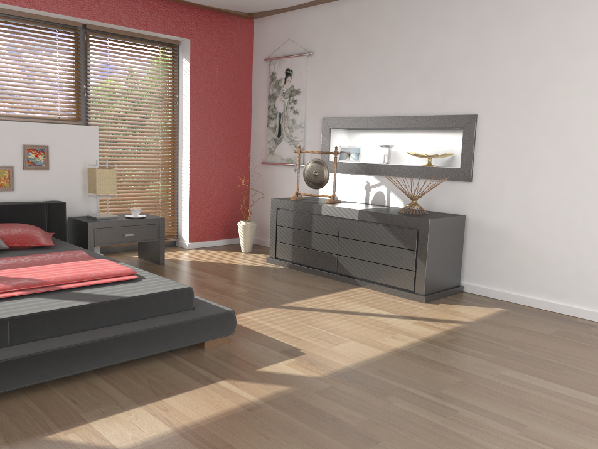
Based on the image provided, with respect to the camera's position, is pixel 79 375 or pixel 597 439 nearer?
pixel 597 439

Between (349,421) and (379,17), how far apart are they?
3699 millimetres

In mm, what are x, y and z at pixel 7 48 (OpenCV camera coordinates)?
(-2384, -1438, 4543)

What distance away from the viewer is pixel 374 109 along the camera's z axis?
493 centimetres

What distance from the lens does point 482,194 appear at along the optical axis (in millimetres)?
4249

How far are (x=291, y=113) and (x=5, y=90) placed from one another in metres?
2.58

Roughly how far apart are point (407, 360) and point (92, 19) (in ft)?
12.9

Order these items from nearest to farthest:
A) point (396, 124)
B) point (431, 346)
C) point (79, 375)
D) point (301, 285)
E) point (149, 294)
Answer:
1. point (79, 375)
2. point (149, 294)
3. point (431, 346)
4. point (301, 285)
5. point (396, 124)

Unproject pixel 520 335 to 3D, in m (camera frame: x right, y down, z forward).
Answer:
(1.34, 0.67, 3.37)

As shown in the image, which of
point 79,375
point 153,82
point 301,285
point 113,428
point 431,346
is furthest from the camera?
point 153,82

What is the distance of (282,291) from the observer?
4175mm

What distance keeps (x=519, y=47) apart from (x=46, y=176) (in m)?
3.81

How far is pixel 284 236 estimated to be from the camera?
199 inches

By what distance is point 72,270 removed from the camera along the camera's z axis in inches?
119

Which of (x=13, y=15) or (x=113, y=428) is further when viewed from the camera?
(x=13, y=15)

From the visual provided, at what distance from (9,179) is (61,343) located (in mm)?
2516

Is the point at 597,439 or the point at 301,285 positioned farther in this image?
the point at 301,285

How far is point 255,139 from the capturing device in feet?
20.1

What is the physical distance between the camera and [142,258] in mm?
5167

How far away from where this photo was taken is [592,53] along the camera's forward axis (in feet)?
11.9

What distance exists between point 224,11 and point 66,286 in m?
3.56

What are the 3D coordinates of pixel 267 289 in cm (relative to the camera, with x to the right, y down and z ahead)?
(-24, 49, 423)

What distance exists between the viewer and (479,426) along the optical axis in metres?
2.21
